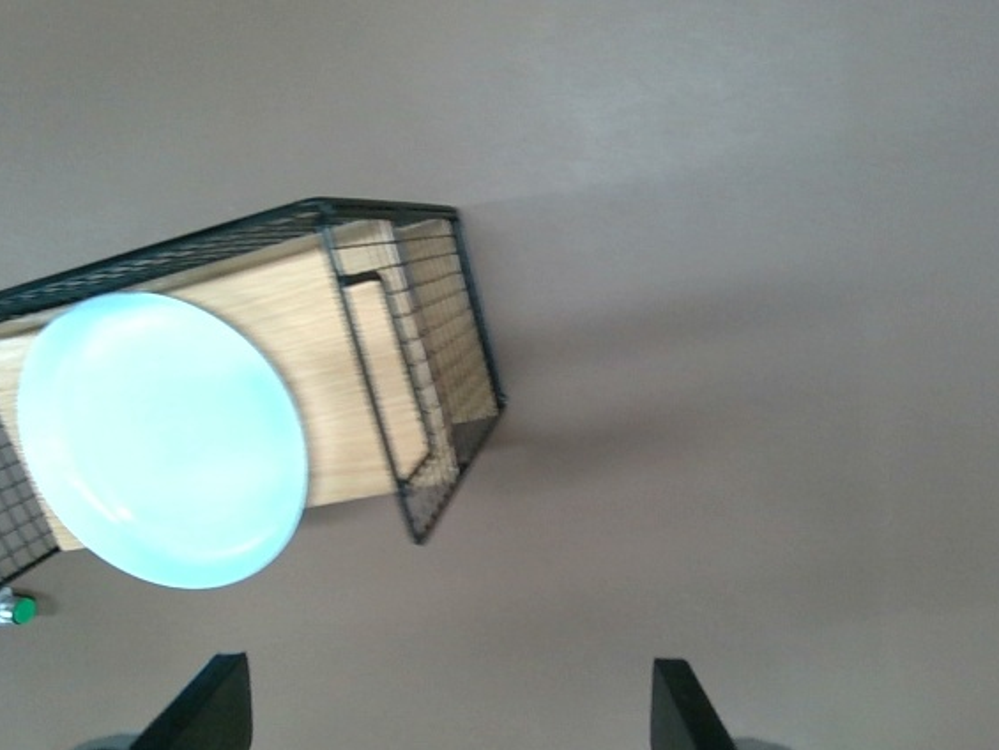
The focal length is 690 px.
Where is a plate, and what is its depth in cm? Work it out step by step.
Position in the image: (163, 441)
Edges: (48, 325), (276, 553)
Apparent size = sqrt((276 - 48)**2 + (553 - 325)**2) = 322 px
Physical size ~ 18.8 cm
Distance from the camera = focal length * physical size / apparent size = 690 * 18.8 / 322 = 40.3 cm
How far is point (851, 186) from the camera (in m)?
0.458
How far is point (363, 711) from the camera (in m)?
0.664
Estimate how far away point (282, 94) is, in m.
0.502
